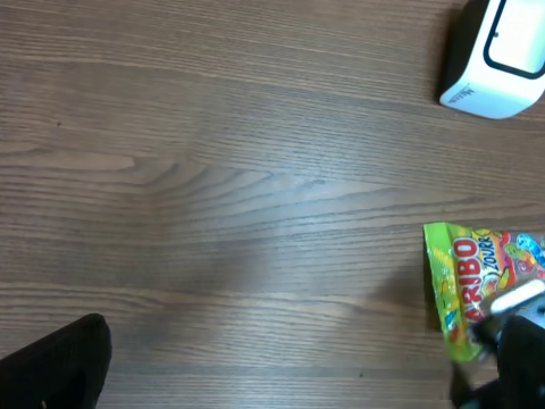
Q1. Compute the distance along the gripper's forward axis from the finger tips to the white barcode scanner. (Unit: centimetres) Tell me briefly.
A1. 31.0 cm along the approach axis.

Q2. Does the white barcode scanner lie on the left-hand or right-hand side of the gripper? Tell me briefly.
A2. I'd say right.

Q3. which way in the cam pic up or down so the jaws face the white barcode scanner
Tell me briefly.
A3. It's up.

